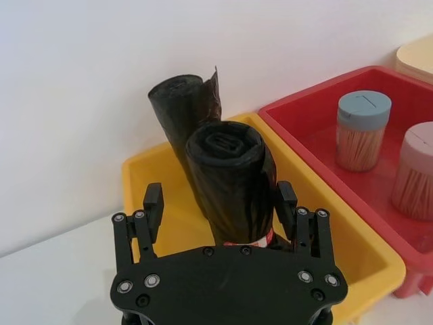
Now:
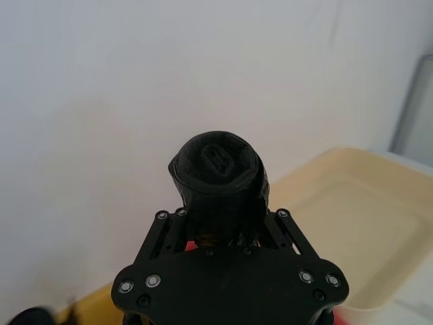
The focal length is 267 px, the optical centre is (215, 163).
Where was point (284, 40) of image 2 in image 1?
out of view
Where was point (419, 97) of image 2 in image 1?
out of view
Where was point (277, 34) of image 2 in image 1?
out of view
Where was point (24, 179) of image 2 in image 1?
out of view
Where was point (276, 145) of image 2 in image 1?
out of view
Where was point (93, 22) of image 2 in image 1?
out of view
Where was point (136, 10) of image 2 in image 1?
out of view
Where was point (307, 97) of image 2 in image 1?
out of view
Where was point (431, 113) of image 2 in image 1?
out of view
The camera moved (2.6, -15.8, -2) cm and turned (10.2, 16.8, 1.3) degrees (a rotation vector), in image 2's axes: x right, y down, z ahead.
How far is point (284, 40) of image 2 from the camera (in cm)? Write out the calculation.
In image 1: out of view, so can't triangulate
Depth by eye ≈ 35.2 cm
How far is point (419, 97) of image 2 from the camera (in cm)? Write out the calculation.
In image 1: out of view, so can't triangulate
Depth by eye ≈ 69.7 cm
